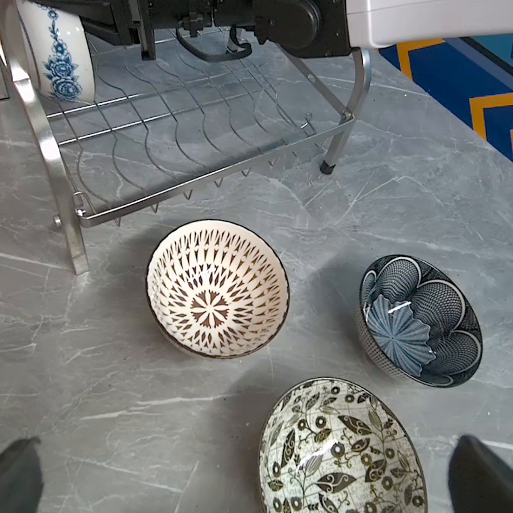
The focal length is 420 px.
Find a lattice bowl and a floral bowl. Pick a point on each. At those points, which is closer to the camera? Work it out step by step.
Lattice bowl: at (217, 274), depth ≈ 38.0 cm
Floral bowl: at (338, 465), depth ≈ 31.8 cm
Depths: 31.8 < 38.0
Closer: floral bowl
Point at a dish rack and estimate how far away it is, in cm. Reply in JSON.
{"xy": [183, 123], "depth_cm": 51.1}
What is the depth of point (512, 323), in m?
0.453
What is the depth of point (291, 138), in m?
0.541
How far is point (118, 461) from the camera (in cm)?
29.3
